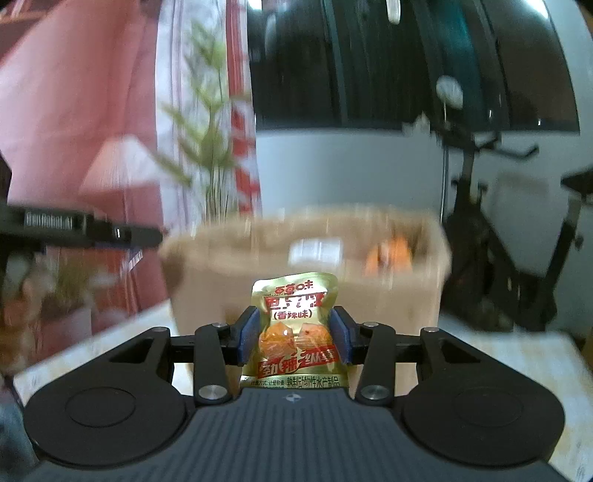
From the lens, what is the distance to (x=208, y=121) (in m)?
0.75

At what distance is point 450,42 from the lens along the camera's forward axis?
1.30 metres

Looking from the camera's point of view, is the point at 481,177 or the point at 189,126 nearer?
the point at 189,126

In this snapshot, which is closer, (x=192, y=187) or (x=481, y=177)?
(x=192, y=187)

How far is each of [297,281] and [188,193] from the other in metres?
0.66

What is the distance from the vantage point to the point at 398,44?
4.585 feet

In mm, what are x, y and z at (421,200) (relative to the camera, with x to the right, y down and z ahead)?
(742, -262, 1467)

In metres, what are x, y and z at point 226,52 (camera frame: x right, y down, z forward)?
(-0.224, -0.655, 0.750)

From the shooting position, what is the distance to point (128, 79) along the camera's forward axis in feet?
1.69

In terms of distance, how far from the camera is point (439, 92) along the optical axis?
1354 millimetres

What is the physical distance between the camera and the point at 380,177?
4.540 feet

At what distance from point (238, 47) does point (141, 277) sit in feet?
2.70

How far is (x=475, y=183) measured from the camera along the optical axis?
108.9 cm

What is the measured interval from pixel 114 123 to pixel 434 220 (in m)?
0.68

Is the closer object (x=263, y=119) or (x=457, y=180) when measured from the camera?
(x=457, y=180)

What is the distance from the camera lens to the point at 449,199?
1.47m

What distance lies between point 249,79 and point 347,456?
104.1cm
